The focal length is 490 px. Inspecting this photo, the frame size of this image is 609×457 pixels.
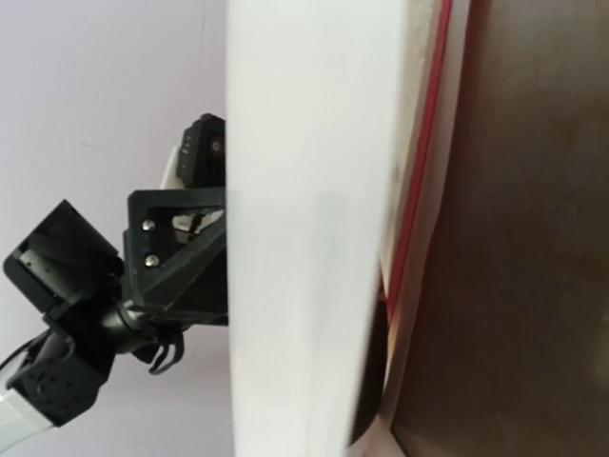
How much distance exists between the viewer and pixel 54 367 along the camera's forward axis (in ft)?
1.067

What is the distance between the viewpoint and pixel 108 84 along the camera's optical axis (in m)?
0.540

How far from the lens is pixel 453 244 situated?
0.273 meters

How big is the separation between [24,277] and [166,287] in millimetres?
140

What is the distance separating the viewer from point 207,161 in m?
0.322

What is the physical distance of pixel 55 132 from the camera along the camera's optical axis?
0.543 meters

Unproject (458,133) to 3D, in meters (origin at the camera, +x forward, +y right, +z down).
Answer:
(0.278, 0.094, -0.057)

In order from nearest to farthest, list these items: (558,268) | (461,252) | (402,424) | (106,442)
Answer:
(558,268), (461,252), (402,424), (106,442)

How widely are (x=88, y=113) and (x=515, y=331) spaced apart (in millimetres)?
520

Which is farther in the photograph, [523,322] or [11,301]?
[11,301]

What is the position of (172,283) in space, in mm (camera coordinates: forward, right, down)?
(248, -66, 28)

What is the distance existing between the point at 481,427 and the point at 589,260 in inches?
4.04

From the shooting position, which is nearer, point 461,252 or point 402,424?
point 461,252

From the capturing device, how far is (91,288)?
322 millimetres

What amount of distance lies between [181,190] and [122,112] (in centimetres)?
35.3

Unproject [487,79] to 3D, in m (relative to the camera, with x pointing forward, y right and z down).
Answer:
(0.250, 0.103, -0.082)

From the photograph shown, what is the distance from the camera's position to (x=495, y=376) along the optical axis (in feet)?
0.707

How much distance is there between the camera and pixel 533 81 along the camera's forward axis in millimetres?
210

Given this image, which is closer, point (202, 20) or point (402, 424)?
point (402, 424)

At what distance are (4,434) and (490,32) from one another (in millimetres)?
459

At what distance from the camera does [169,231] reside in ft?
0.869

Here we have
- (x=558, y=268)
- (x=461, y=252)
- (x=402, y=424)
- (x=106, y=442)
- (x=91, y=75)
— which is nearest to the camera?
(x=558, y=268)

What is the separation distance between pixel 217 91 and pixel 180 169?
0.274 m
